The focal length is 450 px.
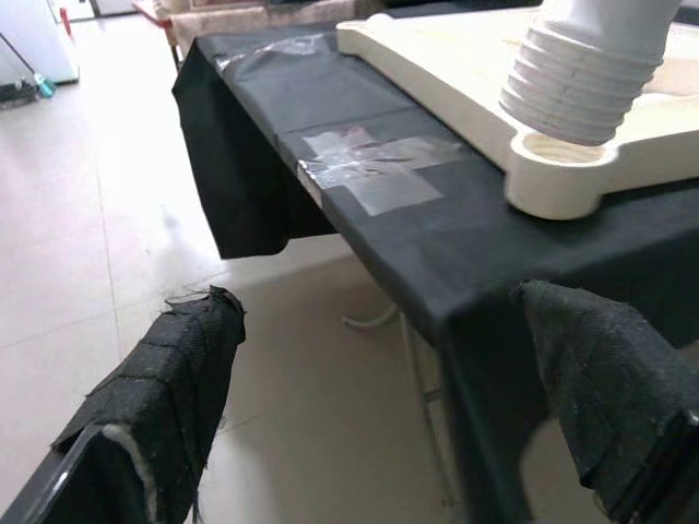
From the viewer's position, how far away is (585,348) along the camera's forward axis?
79 millimetres

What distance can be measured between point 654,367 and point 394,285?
163 millimetres

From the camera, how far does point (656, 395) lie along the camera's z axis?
2.47 inches

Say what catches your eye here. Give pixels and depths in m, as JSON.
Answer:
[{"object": "socket", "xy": [561, 174], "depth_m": 0.232}]

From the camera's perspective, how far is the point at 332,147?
35.6cm

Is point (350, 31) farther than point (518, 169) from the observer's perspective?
Yes

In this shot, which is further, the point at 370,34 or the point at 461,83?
the point at 370,34

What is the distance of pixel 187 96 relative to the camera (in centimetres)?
83.5

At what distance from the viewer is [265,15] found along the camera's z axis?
1086mm

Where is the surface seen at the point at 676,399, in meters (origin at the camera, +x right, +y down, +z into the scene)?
(0.046, 0.019, 0.061)

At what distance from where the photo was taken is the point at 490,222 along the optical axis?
257 millimetres

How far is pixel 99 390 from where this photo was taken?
0.067 metres

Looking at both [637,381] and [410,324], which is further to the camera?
[410,324]

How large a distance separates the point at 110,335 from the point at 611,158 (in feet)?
4.010

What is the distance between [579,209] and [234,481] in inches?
32.74

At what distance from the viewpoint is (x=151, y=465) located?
65mm

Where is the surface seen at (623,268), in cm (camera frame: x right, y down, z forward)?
(14.1, 0.4, 22.7)
